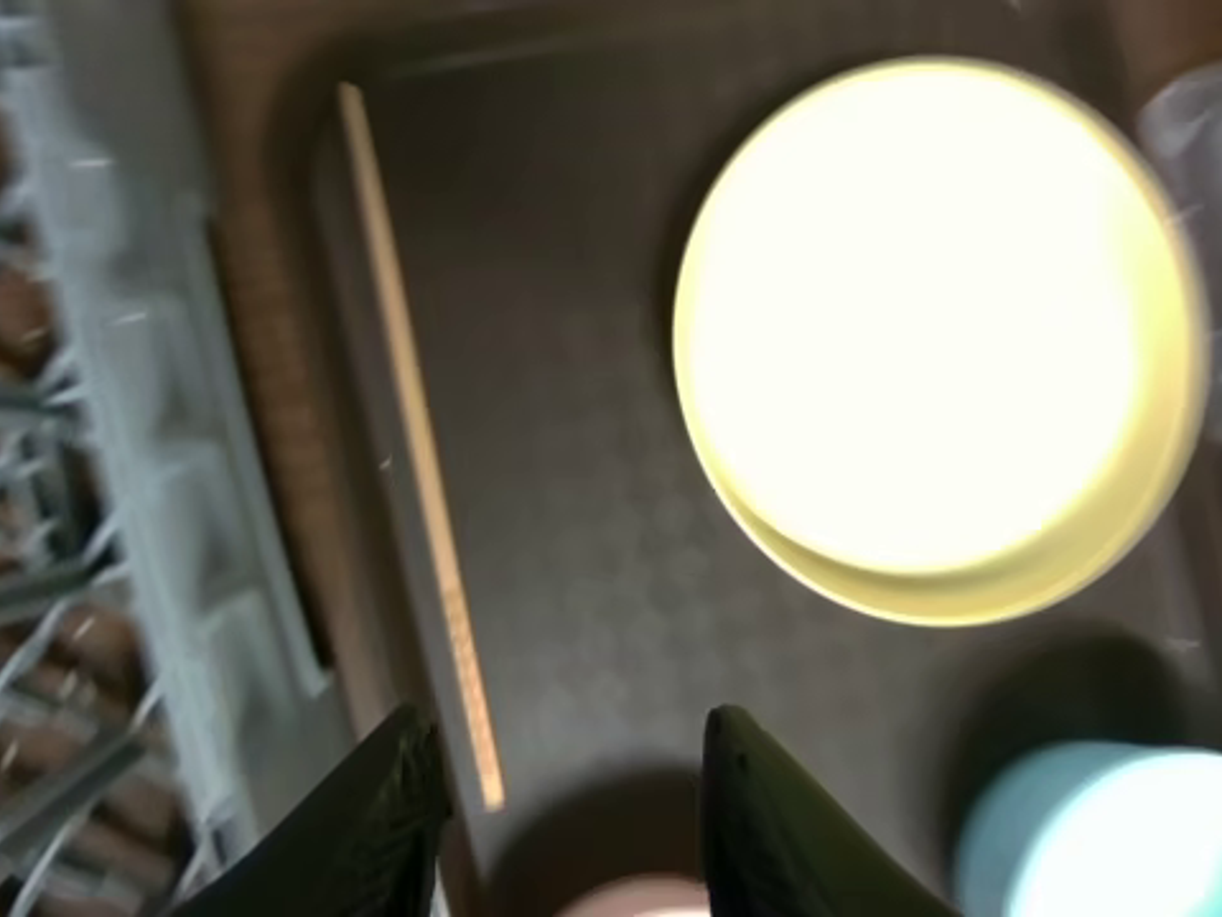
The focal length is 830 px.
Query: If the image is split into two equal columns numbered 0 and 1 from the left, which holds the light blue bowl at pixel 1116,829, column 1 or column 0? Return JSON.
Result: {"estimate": "column 1"}
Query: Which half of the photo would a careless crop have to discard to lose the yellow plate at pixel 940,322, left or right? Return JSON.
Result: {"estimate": "right"}
